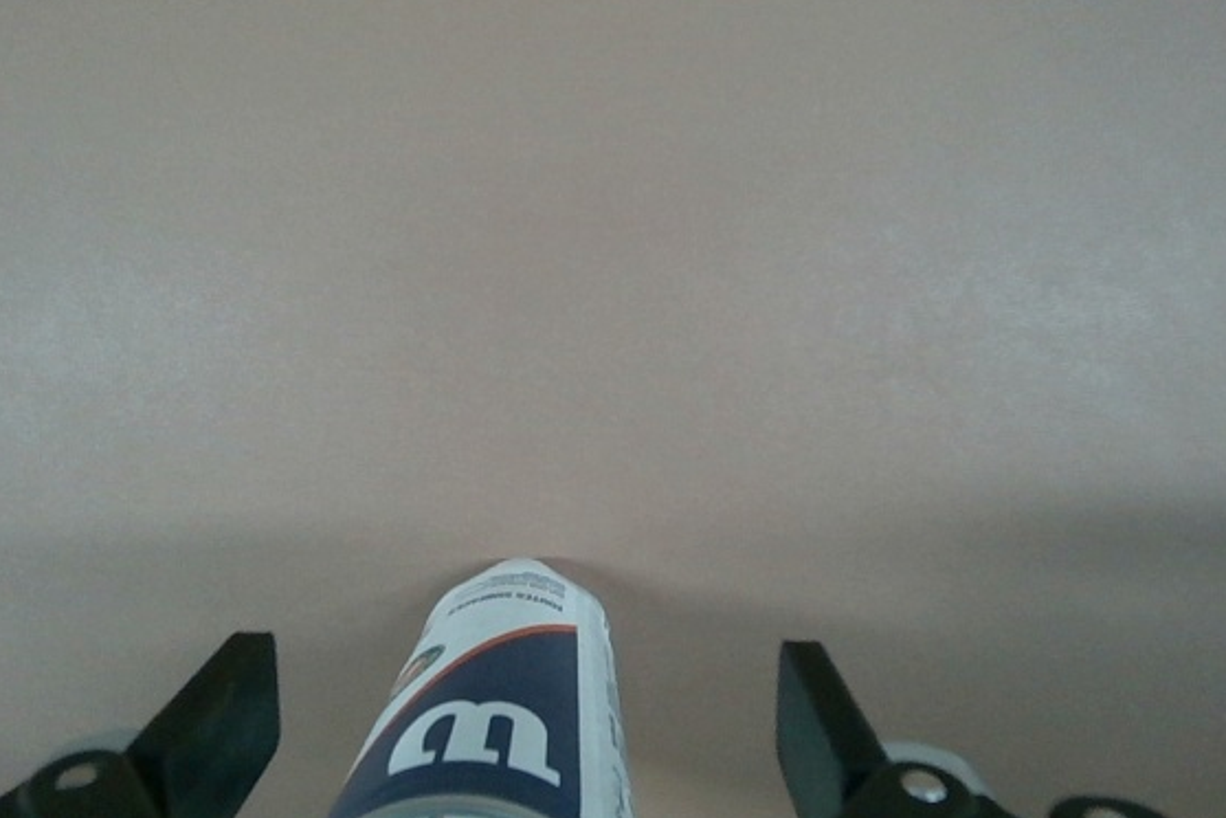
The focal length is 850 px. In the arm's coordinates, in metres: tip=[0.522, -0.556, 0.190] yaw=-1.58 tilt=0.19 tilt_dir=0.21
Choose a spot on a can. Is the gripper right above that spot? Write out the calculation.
Can: at (491, 772)
Going straight down, the gripper lands at: (579, 559)
Offset right in the picture ≈ -0.012 m
Offset up in the picture ≈ -0.025 m
Picture right, in the arm's axes = (cos(yaw), sin(yaw)) = (cos(-1.58), sin(-1.58)) = (-0.009, -1.000)
Picture up, in the arm's axes = (-sin(yaw), cos(yaw)) = (1.000, -0.009)
Move = offset right × picture right + offset up × picture up = -0.012 × (-0.009, -1.000) + (-0.025) × (1.000, -0.009) = (-0.025, 0.012) m
Target = tip + move = (0.522, -0.556) + (-0.025, 0.012) = (0.497, -0.544) m
Length of the move = √((-0.025)² + 0.012²) = 0.028 m
Lined up (within 0.02 m)? 0.028 ≥ 0.02, so no
